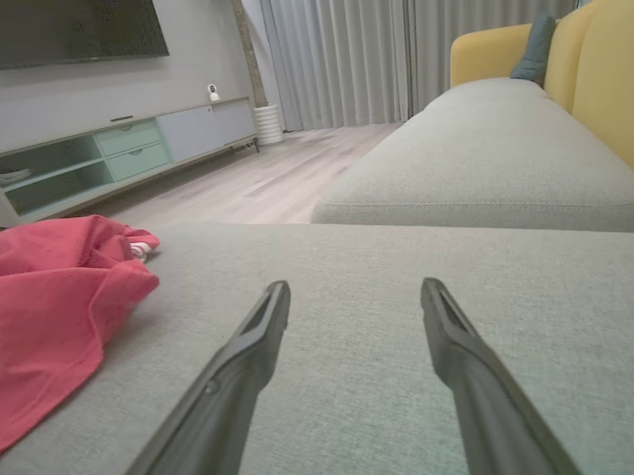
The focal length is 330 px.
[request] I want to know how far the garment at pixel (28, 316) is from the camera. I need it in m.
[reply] 0.23 m
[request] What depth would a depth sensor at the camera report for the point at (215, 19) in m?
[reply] 3.20 m
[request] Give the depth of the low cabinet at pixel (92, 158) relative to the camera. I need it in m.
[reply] 2.07 m
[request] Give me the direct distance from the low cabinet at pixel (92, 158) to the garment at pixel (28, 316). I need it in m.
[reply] 2.22 m
